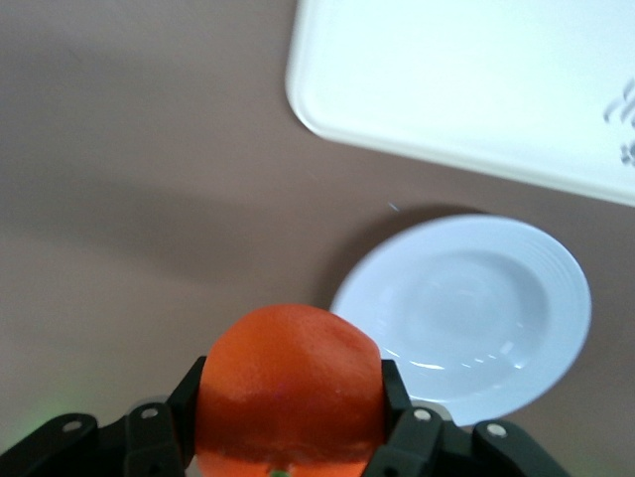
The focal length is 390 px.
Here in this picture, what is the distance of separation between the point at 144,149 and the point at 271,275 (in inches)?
5.67

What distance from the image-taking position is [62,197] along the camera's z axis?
0.311 metres

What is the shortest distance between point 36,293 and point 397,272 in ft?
1.066

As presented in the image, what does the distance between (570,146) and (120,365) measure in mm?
445

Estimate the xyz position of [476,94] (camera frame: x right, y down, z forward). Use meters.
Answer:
(0.112, -0.106, 0.275)

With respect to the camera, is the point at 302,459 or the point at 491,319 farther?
the point at 491,319

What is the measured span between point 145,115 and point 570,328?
1.292ft

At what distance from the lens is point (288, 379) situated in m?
0.119

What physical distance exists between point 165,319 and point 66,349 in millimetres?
110

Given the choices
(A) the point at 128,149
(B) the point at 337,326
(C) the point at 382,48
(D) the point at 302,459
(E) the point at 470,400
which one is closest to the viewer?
(D) the point at 302,459

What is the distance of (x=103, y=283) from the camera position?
34.4 cm

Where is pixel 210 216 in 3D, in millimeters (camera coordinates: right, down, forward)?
(-91, -22, 317)

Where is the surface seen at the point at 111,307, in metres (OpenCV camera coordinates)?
(-0.194, 0.060, 0.354)

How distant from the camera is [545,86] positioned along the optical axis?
27.3cm

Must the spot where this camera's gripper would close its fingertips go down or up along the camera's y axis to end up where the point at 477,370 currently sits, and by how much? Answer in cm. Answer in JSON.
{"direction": "down", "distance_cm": 6.1}

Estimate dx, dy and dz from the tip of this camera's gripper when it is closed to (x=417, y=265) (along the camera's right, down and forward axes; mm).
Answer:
(89, -43, 150)

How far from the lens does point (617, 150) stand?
0.954ft

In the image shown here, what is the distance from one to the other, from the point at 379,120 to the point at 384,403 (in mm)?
211

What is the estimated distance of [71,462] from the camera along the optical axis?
9.9 centimetres

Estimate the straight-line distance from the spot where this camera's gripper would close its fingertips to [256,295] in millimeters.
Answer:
190

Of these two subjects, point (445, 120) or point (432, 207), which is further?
point (432, 207)

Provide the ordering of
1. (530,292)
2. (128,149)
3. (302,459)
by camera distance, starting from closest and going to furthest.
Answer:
(302,459) → (128,149) → (530,292)

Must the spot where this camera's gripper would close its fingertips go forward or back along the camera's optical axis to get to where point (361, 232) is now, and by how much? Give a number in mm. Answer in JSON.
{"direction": "forward", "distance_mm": 159}

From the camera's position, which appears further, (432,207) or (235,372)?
(432,207)

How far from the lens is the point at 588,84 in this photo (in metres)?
0.272

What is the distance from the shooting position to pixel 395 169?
0.990ft

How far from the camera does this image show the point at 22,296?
35.0cm
